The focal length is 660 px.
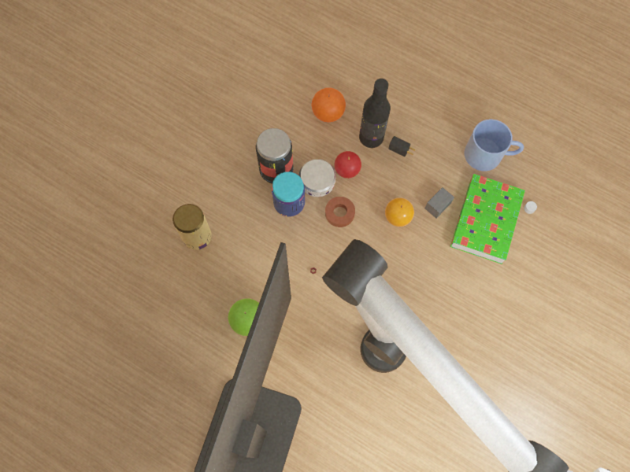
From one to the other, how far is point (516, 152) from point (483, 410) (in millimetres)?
701

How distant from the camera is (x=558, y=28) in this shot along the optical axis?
5.525ft

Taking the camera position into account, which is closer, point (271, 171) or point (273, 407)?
point (273, 407)

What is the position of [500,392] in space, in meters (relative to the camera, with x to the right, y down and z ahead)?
(0.391, 0.329, 1.383)

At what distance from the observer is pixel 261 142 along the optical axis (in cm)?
141.7

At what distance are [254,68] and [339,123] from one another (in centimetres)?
25.9

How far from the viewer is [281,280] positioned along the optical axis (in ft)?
3.47

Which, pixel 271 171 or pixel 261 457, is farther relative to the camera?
pixel 271 171

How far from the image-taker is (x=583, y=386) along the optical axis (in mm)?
1388

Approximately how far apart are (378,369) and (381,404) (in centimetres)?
7.7

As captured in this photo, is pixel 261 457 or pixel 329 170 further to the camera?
pixel 329 170

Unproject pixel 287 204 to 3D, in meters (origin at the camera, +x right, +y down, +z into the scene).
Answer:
(-0.061, -0.070, 1.431)

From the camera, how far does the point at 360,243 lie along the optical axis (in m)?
1.06

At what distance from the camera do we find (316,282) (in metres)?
1.46

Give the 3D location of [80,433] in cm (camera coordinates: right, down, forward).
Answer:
(-48.1, 40.7, 134.8)

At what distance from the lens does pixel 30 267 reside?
1463mm

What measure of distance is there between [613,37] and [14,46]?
1520 mm

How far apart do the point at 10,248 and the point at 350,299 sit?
0.85 meters

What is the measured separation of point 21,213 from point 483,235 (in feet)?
3.45

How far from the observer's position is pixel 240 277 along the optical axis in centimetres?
146.0

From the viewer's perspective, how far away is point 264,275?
146.1 cm
